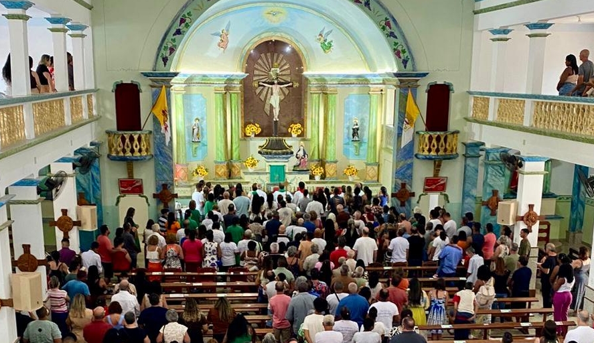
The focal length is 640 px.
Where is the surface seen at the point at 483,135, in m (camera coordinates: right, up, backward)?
(5.03, 0.96, -17.43)

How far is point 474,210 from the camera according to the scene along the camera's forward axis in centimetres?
1882

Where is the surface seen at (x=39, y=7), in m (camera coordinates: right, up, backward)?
(-4.73, 3.01, -11.66)

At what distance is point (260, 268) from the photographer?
12789 mm

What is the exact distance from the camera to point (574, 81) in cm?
1333

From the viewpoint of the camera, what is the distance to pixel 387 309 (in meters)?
9.40

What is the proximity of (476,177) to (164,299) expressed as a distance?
1115 centimetres

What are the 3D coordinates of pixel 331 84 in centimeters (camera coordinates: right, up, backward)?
(134, 336, -2487)

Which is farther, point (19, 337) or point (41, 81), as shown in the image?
point (41, 81)

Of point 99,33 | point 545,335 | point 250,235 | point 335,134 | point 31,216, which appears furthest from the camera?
point 335,134

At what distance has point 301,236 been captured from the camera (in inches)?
516

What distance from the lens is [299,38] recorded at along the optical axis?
25218 mm

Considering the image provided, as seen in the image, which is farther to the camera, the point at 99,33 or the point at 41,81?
the point at 99,33

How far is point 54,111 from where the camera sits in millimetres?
12526

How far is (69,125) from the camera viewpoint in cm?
1367

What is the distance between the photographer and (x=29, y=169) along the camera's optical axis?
34.1ft

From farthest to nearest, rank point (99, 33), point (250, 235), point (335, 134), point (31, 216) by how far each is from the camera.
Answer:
point (335, 134)
point (99, 33)
point (250, 235)
point (31, 216)

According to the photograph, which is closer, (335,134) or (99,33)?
(99,33)

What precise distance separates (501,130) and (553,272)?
487 cm

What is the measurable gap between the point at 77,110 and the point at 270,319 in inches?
293

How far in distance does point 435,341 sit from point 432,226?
5462mm

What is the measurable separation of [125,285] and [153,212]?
801 cm

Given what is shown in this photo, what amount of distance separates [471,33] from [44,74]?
11528mm
